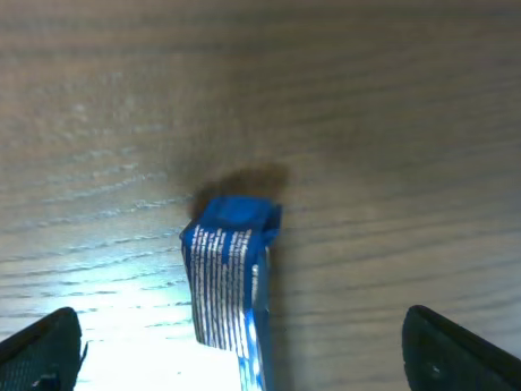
### How much approach distance remains between the fingertips and the Oreo packet? A rough figure will do.
Looks like 3 cm.

### in my own camera frame should I move up or down so I'm pointing straight at the Oreo packet
Move up in the image.

